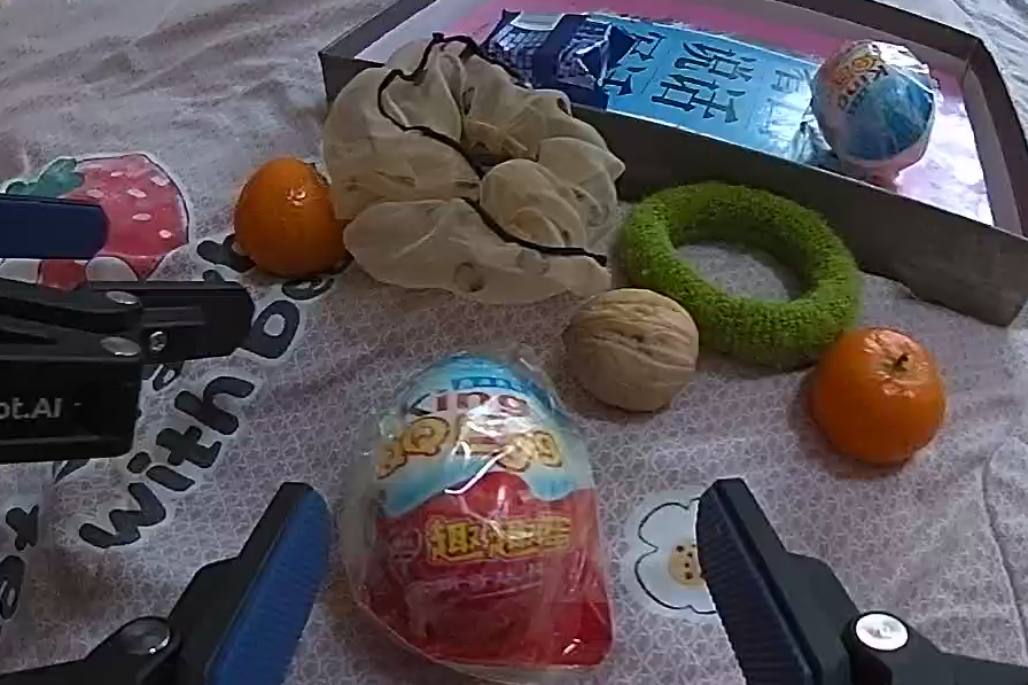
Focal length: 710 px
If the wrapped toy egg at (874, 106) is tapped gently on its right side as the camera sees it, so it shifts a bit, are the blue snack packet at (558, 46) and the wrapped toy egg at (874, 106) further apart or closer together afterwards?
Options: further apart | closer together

closer together

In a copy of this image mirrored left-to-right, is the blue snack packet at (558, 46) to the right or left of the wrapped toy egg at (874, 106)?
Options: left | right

right

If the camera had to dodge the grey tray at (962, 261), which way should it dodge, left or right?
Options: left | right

left

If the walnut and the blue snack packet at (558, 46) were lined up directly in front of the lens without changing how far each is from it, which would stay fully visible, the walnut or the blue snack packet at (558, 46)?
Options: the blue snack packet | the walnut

the walnut

